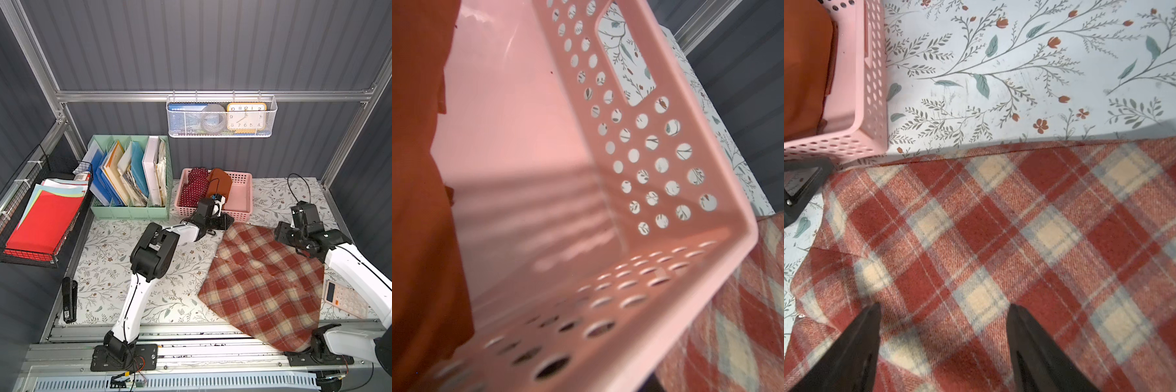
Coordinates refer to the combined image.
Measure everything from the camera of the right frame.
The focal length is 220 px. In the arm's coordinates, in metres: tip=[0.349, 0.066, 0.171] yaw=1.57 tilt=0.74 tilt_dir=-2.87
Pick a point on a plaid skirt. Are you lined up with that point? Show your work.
Plaid skirt: at (1032, 237)
Spot straight below the gripper: (985, 276)
Error right in the picture ≈ 0.056 m
Error up in the picture ≈ 0.042 m
Picture right, in the arm's axes = (cos(yaw), sin(yaw)) = (cos(1.57), sin(1.57)) = (0.001, 1.000)
Picture up, in the arm's axes = (-sin(yaw), cos(yaw)) = (-1.000, 0.001)
Move = error right × picture right + error up × picture up = 0.056 × (0.001, 1.000) + 0.042 × (-1.000, 0.001) = (-0.042, 0.056) m
Target = tip + move = (0.349, 0.066) + (-0.042, 0.056) = (0.307, 0.122) m
Distance to move = √((-0.042)² + 0.056²) = 0.070 m
Lined up (within 0.02 m)? 0.070 ≥ 0.02, so no
